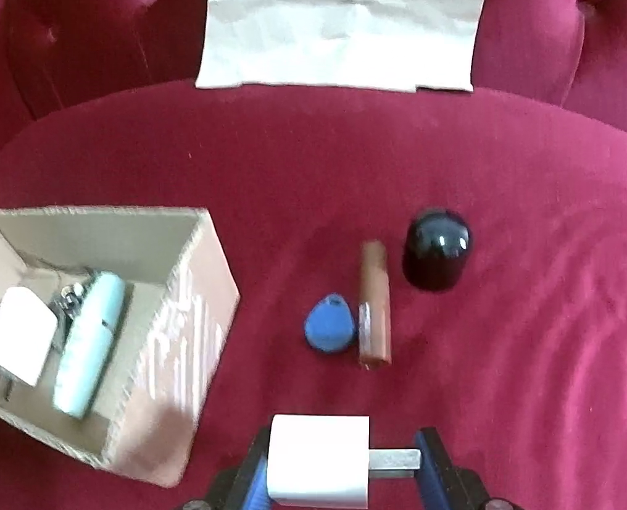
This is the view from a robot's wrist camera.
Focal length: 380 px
[request] Looking at this photo, what's the depth of the blue key fob located at column 332, row 331 (cm)?
[reply] approx. 20.5 centimeters
[request] Need to know the nearer one: the brown tube located at column 376, row 305 or the white plug adapter located at column 318, row 460.
[reply] the white plug adapter
[request] Estimate depth: the cardboard box located at column 183, row 342. Give it in cm.
[reply] approx. 16.0 centimeters
[request] What depth would a depth sensor at the camera report for the black dome-shaped cap located at column 436, row 249 (cm)?
[reply] approx. 19.7 centimeters
[request] Estimate the camera's range to the round seat cushion located at column 571, row 372. Give it in cm.
[reply] approx. 17.9 centimeters
[request] Report the point-to-point distance between the brown tube located at column 376, row 305 and the blue key fob located at column 332, row 331. Give it in cm.
[reply] approx. 2.8 centimeters
[request] How far from the camera would you say the spot at column 232, row 291 is (cm)?
[reply] approx. 21.5 centimeters
[request] By what amount is the spot at column 293, row 455 deeper than the spot at column 490, row 502 (cm)?
[reply] approx. 2.7 centimeters
